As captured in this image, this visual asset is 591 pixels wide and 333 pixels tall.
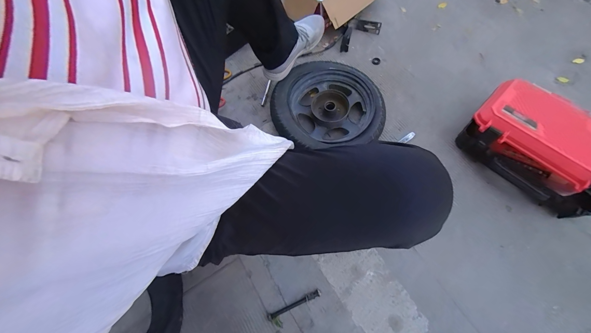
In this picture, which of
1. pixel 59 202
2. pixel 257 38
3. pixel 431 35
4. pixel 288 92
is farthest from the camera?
pixel 431 35

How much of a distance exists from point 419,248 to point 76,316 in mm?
702

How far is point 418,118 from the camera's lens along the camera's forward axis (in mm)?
806

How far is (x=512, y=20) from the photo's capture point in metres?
1.007

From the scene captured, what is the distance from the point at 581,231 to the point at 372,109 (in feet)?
2.089

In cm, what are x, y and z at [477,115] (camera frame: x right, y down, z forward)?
(49.4, -13.9, 68.9)

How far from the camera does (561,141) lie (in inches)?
24.41

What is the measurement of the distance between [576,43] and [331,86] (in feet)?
3.182

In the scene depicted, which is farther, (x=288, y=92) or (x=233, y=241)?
(x=288, y=92)

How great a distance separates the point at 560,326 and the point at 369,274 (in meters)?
0.451

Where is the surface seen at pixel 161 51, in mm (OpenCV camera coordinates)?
(-115, -98, 216)

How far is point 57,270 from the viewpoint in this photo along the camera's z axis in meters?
0.146

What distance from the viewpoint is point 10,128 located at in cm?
12.1

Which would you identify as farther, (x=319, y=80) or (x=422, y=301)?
(x=319, y=80)

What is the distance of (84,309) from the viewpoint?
178 millimetres

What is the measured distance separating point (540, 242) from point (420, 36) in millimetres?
790

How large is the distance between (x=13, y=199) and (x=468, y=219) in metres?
0.840

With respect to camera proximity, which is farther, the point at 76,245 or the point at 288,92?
the point at 288,92

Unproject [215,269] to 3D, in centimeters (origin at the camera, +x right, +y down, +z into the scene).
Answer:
(-21.4, 27.5, 67.8)

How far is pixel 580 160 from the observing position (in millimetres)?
587

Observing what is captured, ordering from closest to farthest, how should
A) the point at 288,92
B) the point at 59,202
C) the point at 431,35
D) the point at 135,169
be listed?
the point at 59,202 < the point at 135,169 < the point at 288,92 < the point at 431,35

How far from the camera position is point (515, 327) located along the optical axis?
60.1cm

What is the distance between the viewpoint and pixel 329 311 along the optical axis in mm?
629
